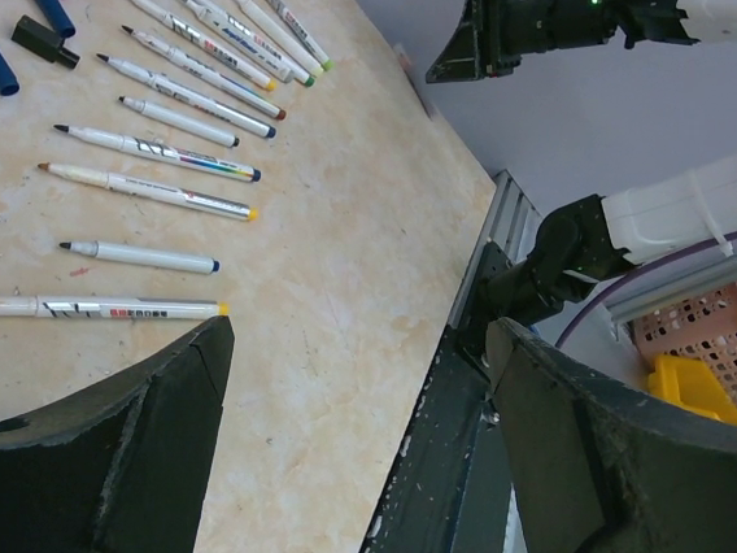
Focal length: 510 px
the spot at pixel column 82, row 374 z-depth: 23.3 centimetres
viewer distance to the spot at pixel column 30, row 358: 22.1 centimetres
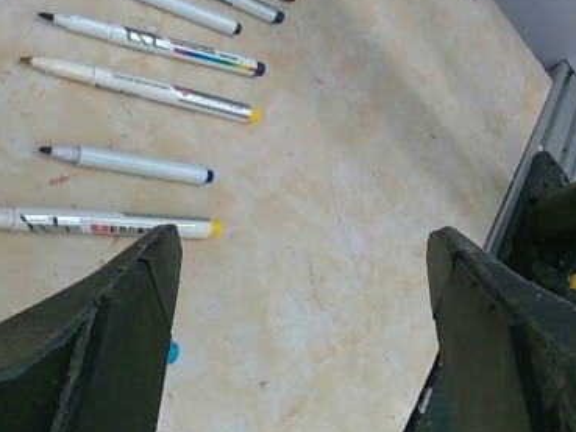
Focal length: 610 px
the spot at pixel column 219, row 206 z-depth: 32.7 centimetres
viewer distance to the spot at pixel column 130, row 286: 10.9 centimetres
